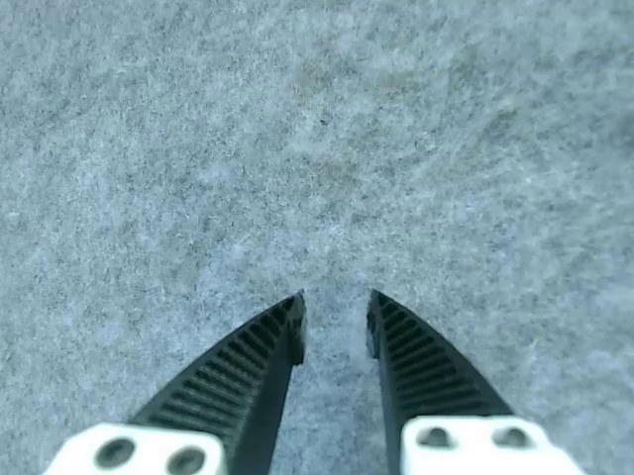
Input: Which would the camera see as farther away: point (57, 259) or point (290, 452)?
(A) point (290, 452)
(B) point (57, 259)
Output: B
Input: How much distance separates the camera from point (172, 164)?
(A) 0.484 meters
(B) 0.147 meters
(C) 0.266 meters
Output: B
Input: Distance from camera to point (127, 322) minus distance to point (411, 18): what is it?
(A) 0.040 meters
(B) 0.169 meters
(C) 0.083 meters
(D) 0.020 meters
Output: A
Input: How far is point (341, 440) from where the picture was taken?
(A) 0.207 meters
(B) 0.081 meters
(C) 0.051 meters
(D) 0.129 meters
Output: D
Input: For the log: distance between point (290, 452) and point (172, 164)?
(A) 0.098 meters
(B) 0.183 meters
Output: A
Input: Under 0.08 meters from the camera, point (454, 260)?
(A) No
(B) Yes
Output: A
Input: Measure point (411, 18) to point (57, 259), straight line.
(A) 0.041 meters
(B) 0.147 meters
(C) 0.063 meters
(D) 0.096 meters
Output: B
